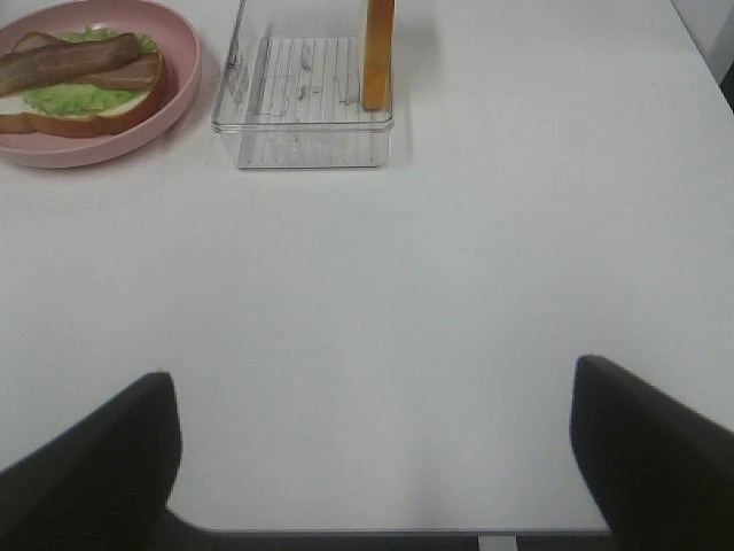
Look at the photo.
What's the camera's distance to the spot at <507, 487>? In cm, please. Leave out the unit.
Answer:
31.2
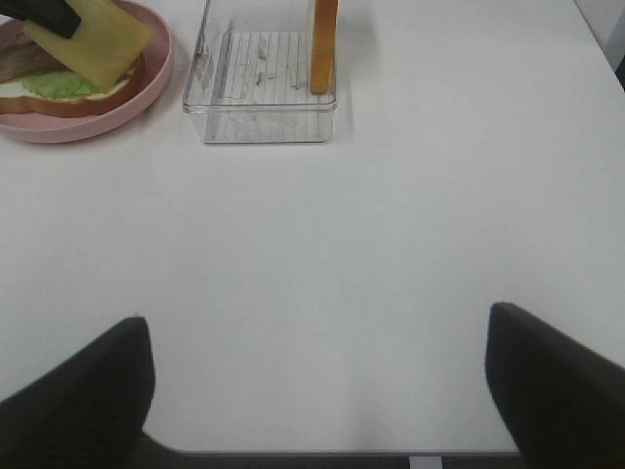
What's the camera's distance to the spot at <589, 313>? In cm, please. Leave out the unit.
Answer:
34.8
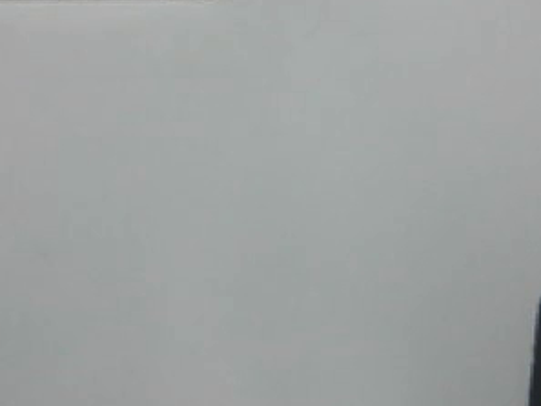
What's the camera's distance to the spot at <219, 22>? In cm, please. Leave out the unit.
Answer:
43.5
